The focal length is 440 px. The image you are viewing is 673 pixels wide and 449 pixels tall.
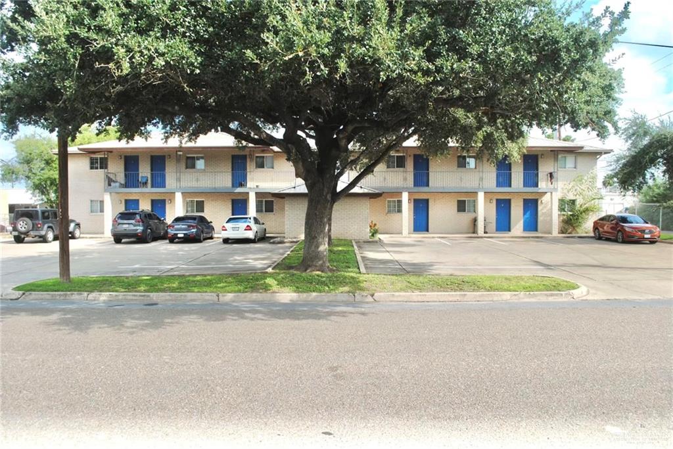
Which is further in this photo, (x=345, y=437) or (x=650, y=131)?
(x=650, y=131)

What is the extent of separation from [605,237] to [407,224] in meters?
11.2

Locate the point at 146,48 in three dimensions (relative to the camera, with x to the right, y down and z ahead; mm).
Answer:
(-3001, -2783, 6992)

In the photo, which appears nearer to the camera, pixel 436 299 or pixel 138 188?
pixel 436 299

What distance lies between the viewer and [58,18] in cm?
687

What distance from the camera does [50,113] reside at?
8.55 metres

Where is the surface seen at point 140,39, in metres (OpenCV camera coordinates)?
(-3.06, -2.90, 6.92)

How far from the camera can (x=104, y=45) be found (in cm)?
709

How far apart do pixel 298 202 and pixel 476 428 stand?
894 inches

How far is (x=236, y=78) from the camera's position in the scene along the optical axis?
8523 mm

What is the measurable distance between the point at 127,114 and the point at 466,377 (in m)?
9.82

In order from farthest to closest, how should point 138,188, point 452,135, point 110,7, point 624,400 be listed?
point 138,188
point 452,135
point 110,7
point 624,400

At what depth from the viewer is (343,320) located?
24.3 ft

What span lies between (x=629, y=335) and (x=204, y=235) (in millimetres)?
22598

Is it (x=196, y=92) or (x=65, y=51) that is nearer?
(x=65, y=51)

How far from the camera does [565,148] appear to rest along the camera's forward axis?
1125 inches

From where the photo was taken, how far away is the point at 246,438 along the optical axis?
336 cm

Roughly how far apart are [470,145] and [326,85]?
319 inches

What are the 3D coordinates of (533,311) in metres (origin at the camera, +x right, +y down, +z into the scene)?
(3.58, 1.58, 8.06)

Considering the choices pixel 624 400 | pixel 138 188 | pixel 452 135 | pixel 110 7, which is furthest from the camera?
pixel 138 188

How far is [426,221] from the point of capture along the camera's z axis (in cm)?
3020

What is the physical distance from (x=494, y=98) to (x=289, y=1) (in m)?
4.84

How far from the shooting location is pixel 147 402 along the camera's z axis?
3.99 metres
